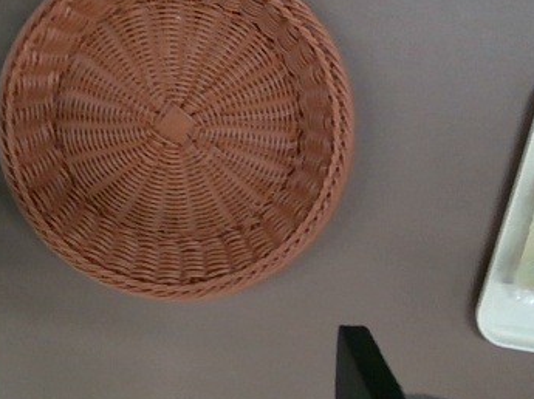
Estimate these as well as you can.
gripper approach distance the basket weave located at (177, 112) (inches) = 15
